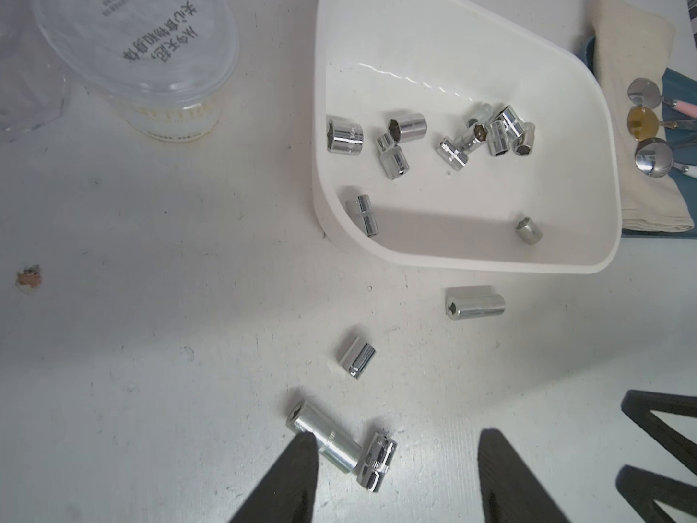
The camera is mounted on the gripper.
Determine the displacement, expressed in the gripper frame, that brings the fingertips to the box @ (443, 71). Use cm. Round it. -> right 6, up 9, forward 24
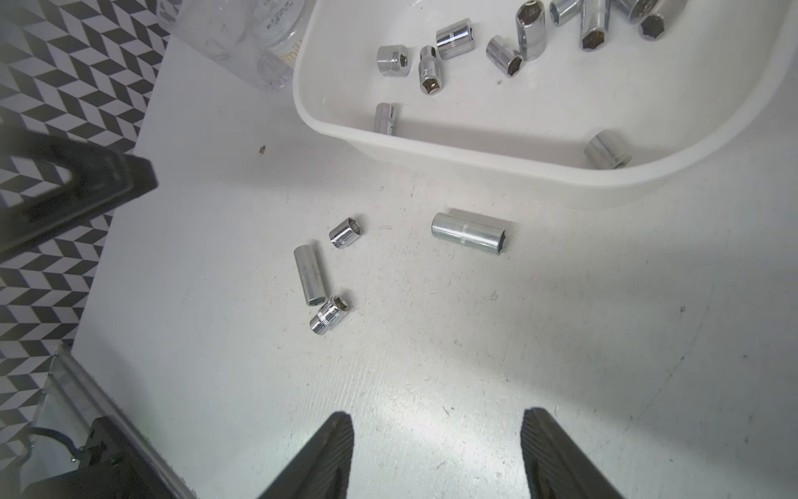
Determine the displacement, expressed in the gripper frame, that brings the fingertips to the long socket. Use cm. Round it. -> right 3, up 2, forward 10
